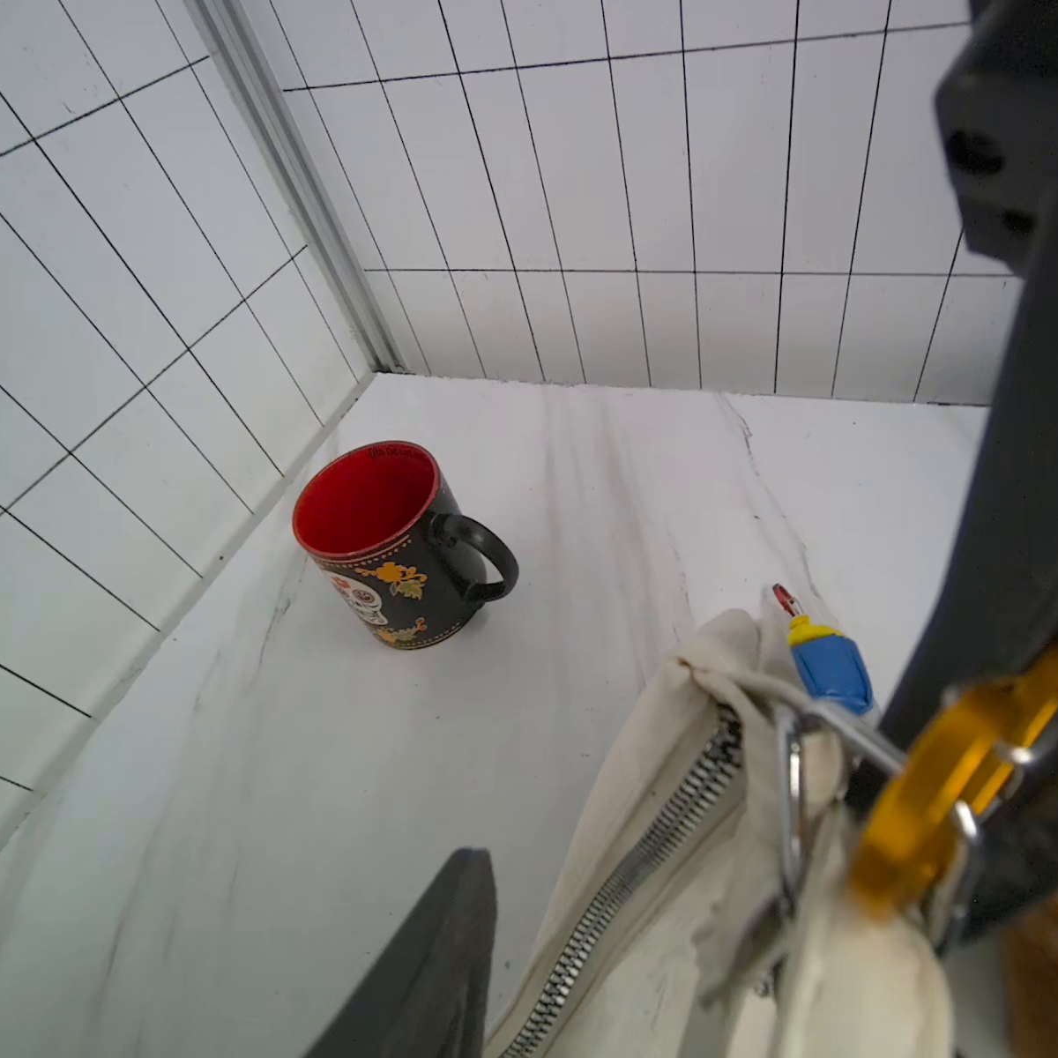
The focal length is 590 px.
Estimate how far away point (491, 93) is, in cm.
50.3
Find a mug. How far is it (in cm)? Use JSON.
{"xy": [432, 548], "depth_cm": 39.4}
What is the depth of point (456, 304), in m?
0.669
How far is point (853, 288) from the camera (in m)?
0.532
